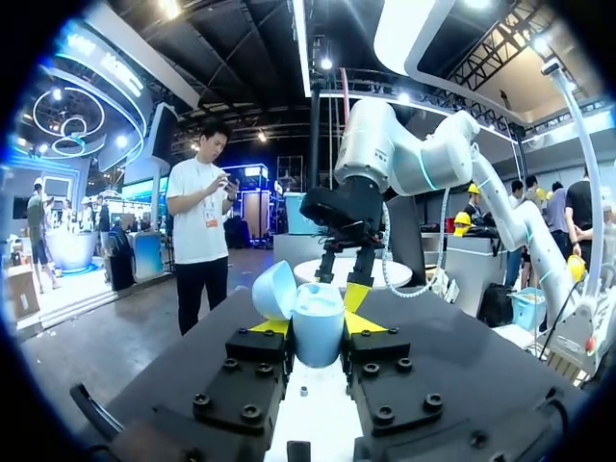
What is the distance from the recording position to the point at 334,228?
297 millimetres

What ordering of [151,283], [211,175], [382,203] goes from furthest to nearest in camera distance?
1. [151,283]
2. [211,175]
3. [382,203]

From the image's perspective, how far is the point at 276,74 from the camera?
3162 mm

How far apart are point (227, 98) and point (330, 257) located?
5.559 m

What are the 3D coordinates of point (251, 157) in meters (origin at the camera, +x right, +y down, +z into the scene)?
(-1.953, -2.333, 5.510)

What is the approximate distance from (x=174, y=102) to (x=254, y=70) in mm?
1709

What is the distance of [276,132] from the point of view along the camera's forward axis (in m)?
5.340

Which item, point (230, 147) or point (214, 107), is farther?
point (230, 147)

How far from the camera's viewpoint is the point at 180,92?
227.9cm

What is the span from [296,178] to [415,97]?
373.5 cm

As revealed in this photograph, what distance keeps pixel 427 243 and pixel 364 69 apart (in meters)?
3.002

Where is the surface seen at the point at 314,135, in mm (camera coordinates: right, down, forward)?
(-45, -1506, 2781)

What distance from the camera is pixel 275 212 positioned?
5494 mm

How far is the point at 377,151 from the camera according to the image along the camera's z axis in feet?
0.941

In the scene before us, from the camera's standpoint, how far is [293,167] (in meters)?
5.474

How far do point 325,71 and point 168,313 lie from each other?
3.953 m

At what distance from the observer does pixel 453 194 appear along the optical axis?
5.046 metres

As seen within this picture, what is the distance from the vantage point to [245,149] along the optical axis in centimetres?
548.7

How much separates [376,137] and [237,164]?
612.7cm

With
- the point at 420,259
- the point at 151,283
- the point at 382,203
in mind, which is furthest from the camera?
the point at 151,283

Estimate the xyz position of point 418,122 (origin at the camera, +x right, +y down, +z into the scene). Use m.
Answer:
(2.375, -2.660, 3.806)

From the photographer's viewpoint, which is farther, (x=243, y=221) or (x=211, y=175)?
(x=243, y=221)

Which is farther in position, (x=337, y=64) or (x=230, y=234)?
(x=230, y=234)
